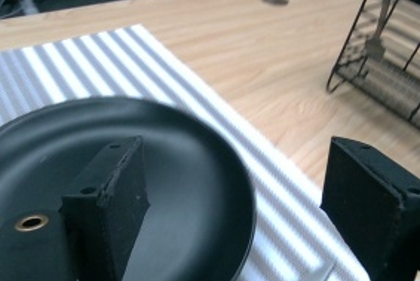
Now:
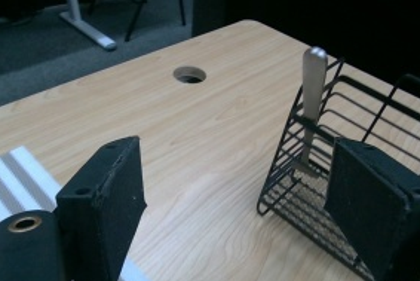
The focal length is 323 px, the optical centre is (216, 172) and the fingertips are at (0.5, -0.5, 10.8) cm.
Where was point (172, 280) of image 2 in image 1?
[255, 115]
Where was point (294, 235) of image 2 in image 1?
[357, 108]
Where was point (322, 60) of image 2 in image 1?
out of view
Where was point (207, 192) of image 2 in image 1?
[285, 72]
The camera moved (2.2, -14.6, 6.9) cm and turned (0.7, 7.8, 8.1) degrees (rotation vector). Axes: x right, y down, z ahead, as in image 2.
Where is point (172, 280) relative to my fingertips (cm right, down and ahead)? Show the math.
Same point in image 1: (255, 115)
Lens distortion: small
Corrected for the turn = (255, 115) rotated by (-0.7, -7.8, -8.1) degrees = (203, 118)
Shift in y = 118 − 280 = -162 px
Pixels from centre = 118 − 172 = -54 px
Depth = (focal length × move down − pixels from centre × move ahead) / shift = (323 × (-14.6) − (-54) × 6.9) / (-162) = (-4715.8 − (-372.6)) / (-162) = -4343.2 / (-162) = 26.8 cm
Right of the camera = (x − centre x) × depth / focal length = (172 − 216) × 26.8 / 323 = -3.7 cm
Down from the camera = (y − centre y) × depth / focal length = (280 − 172) × 26.8 / 323 = 9.0 cm
Offset = (right, down, depth) − fingertips = (-3.7, 9.0, 26.8) − (0.5, -0.5, 10.8) = (-4.2, 9.5, 16.0) cm
Is that point where the fingertips would close? no
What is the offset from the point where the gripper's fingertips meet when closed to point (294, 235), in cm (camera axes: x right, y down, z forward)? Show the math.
Same point in image 1: (357, 108)
Lens distortion: small
Corrected for the turn = (357, 108) rotated by (-0.7, -7.8, -8.1) degrees = (298, 100)
Shift in y = 100 − 235 = -135 px
Pixels from centre = 100 − 172 = -72 px
Depth = (focal length × move down − pixels from centre × move ahead) / shift = (323 × (-14.6) − (-72) × 6.9) / (-135) = (-4715.8 − (-496.8)) / (-135) = -4219 / (-135) = 31.3 cm
Right of the camera = (x − centre x) × depth / focal length = (294 − 216) × 31.3 / 323 = 7.6 cm
Down from the camera = (y − centre y) × depth / focal length = (235 − 172) × 31.3 / 323 = 6.1 cm
Offset = (right, down, depth) − fingertips = (7.6, 6.1, 31.3) − (0.5, -0.5, 10.8) = (7.1, 6.6, 20.5) cm
Is that point where the fingertips would close? no
